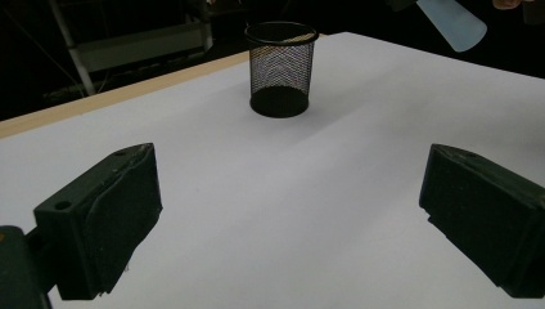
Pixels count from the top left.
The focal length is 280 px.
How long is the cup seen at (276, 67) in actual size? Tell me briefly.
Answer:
The longest measurement of the cup seen at (276, 67) is around 5.0 inches.
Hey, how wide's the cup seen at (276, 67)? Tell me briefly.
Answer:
The breadth of the cup seen at (276, 67) is about 2.9 inches.
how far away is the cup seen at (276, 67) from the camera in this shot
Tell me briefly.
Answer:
The distance from the camera to the cup seen at (276, 67) is 12.9 inches.
